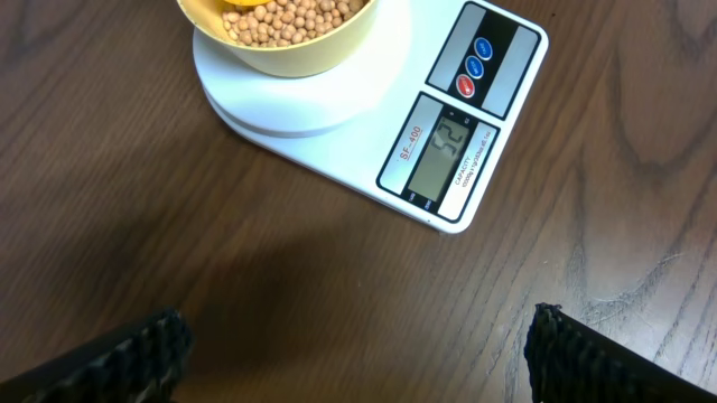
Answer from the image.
Would the blue button at x=484, y=49 be on the right or left hand side of a person facing the camera head-on?
left
Could the gripper sweep through the whole right half of the photo and hit the blue button at x=484, y=49?
yes
